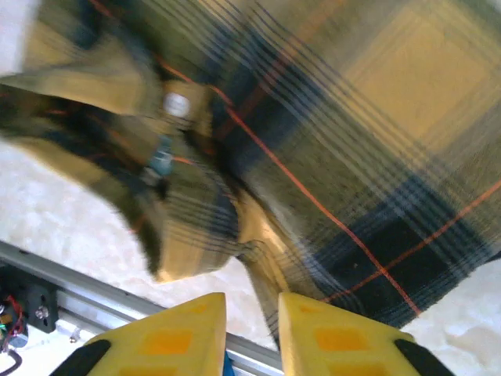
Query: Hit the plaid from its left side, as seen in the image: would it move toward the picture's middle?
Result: No.
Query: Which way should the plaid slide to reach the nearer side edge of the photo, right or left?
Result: Right.
